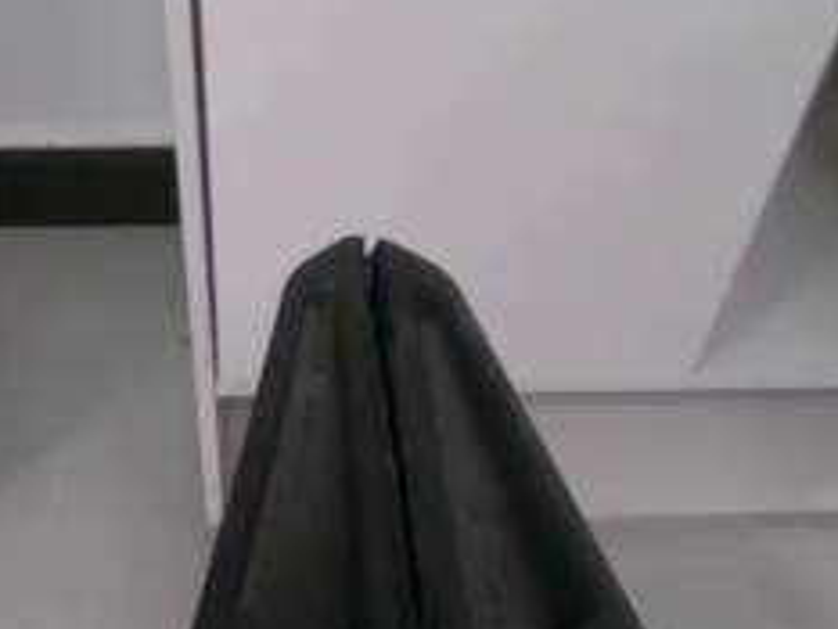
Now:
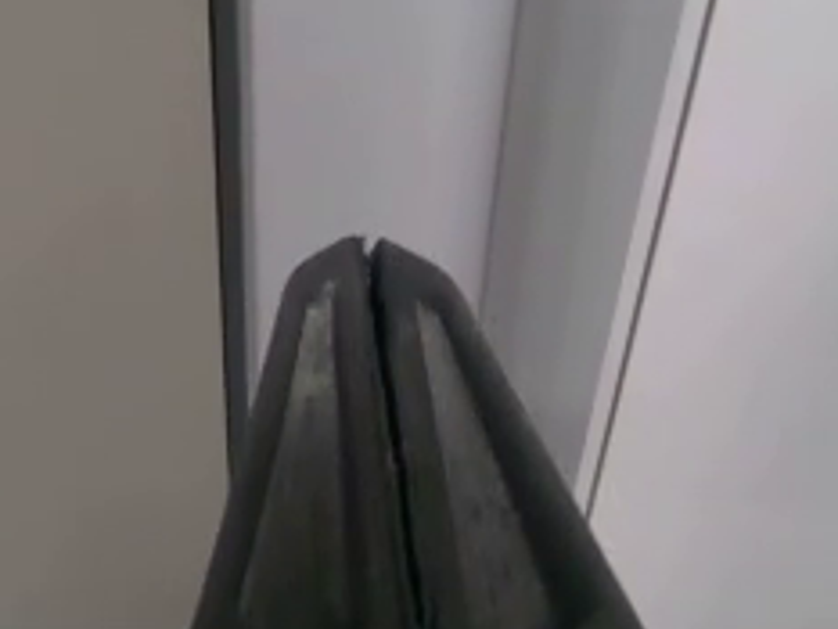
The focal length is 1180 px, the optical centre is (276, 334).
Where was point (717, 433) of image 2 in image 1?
[347, 124]
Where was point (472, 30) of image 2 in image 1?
out of view
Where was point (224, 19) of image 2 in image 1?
out of view
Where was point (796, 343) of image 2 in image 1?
out of view
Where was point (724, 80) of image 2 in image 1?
out of view
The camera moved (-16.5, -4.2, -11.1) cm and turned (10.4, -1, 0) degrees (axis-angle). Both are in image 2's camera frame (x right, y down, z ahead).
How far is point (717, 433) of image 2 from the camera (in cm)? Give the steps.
Match in image 1: (347, 124)
Lens distortion: small
Without the rotation = (347, 124) rotated by (-10.4, 1, 0) degrees = (366, 340)
Disparity in x = 366 − 717 = -351 px
Pixels from centre = 366 − 276 = 90 px
Depth = (focal length × move right − pixels from centre × move ahead) ÷ disparity = (1180 × (-16.5) − 90 × (-11.1)) ÷ (-351) = (-19470 − (-999)) ÷ (-351) = -18471 ÷ (-351) = 52.6 cm
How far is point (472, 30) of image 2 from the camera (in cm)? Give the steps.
Match in image 1: out of view, so can't triangulate
Estimated depth ≈ 65.1 cm
